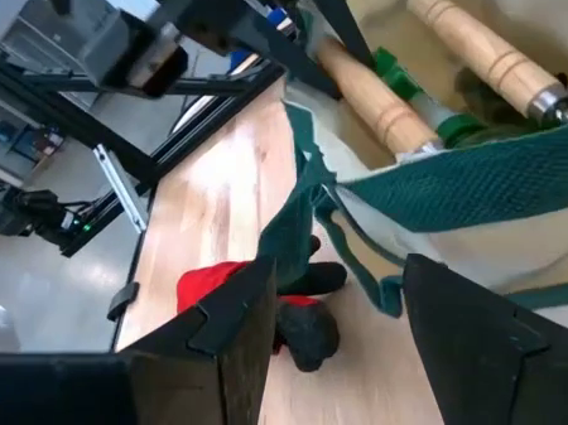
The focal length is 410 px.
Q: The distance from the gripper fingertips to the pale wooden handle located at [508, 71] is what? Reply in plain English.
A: approx 11.2 centimetres
